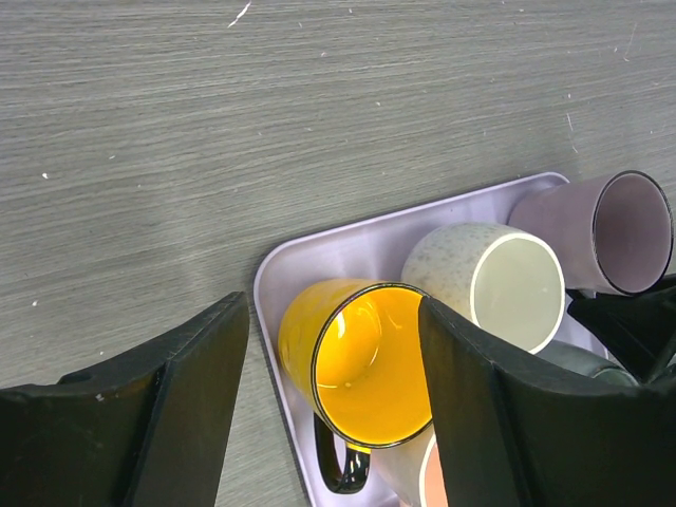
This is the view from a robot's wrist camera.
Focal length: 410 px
Query: Am I right that the yellow cup near <359, 359> is closer to the camera than point <449, 36>, or not?
Result: Yep.
Query: For this photo, is the tray near <318, 254> or point <506, 488> closer to the camera?
Result: point <506, 488>
Query: What's the camera's distance to point <418, 177>? Give it in mm. Leave out the unit.
Result: 327
Query: I want the one farther from the camera, point <96, 304> or point <446, 365>.
Result: point <96, 304>
Query: Estimate the distance from the camera to point <53, 314>. Give it in mm. Leave out the unit.
Result: 235
Query: Looking at this photo, what's the depth of point <302, 353>? Give it in mm. Leave out the unit.
Result: 218
Query: How far off is the yellow cup near <359, 359> from the tray near <318, 254>? Give it in mm. Leave out the unit.
Result: 79
Query: Please estimate how far point <418, 177> lies from point <302, 353>. Give it in mm. Leave out the unit.
Result: 177
